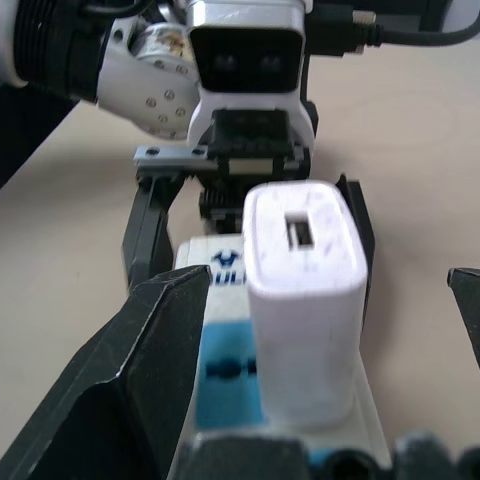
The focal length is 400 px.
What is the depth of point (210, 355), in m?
0.112
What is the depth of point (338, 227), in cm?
9.3
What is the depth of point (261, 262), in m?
0.085
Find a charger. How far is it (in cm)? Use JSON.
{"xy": [304, 301], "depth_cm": 8.1}
